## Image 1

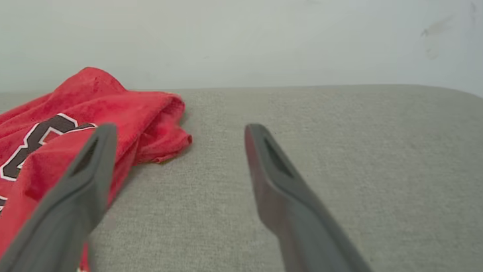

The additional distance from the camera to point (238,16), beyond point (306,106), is 0.139 meters.
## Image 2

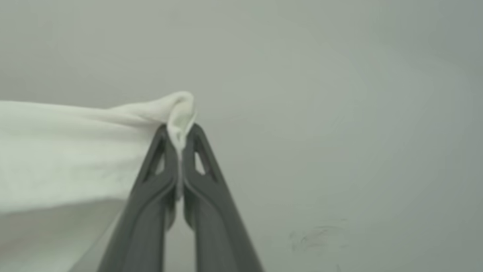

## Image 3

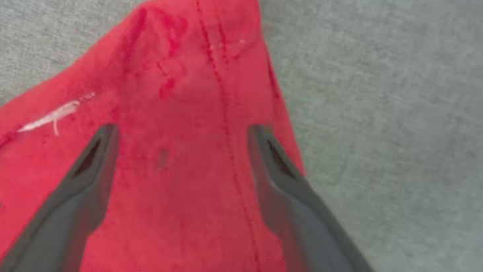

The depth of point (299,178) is 0.090 meters.
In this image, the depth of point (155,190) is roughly 0.125 meters.
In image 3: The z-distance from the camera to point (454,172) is 0.157 meters.
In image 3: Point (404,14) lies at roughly 0.134 meters from the camera.
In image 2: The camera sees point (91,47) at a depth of 0.393 meters.
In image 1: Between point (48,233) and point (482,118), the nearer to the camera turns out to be point (48,233).
